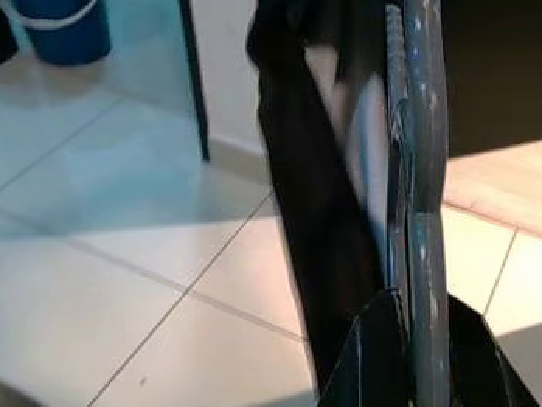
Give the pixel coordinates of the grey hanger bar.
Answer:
(418,173)

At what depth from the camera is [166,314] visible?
1192 mm

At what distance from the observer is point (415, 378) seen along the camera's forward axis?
71 mm

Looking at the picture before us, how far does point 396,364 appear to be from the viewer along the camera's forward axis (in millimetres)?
75

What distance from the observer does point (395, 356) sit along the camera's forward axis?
7.7cm

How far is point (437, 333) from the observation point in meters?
0.073

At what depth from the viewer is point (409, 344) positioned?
0.075 m

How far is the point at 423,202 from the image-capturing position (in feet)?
0.255
